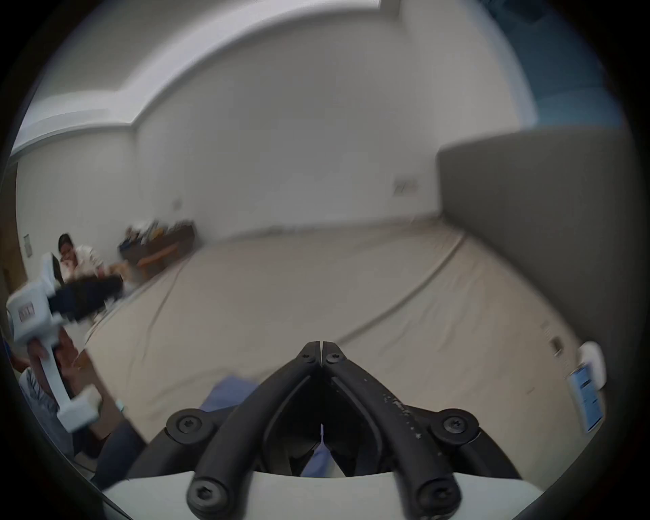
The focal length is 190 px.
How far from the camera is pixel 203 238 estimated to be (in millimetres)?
1729

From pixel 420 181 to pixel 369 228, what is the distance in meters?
0.509

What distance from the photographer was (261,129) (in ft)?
3.969

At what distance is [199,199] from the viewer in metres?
1.549

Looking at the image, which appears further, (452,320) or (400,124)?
(400,124)

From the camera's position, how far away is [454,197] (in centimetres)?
92.4

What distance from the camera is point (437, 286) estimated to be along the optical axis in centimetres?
52.2

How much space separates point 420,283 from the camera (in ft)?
1.819

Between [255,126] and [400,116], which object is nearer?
[400,116]

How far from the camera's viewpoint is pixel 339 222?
1416 millimetres

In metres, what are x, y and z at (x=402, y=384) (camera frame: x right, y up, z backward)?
(0.137, -0.221, -0.280)

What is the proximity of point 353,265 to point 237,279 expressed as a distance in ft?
1.676

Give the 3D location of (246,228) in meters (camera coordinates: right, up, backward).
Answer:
(-0.690, 0.279, -1.584)

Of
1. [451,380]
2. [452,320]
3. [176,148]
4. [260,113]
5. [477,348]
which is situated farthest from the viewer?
[176,148]

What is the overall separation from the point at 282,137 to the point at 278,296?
1.199 metres

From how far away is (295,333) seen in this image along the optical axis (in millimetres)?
451

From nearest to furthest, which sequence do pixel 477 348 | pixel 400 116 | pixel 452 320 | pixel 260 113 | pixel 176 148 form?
pixel 477 348 < pixel 452 320 < pixel 400 116 < pixel 260 113 < pixel 176 148

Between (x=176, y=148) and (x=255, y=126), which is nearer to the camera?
(x=255, y=126)

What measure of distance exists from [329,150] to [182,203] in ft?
5.217

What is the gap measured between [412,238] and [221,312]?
3.065 ft

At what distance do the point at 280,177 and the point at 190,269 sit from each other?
91.5 centimetres

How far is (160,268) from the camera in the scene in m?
1.469

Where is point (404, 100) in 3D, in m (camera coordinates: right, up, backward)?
(0.552, 1.111, -0.957)
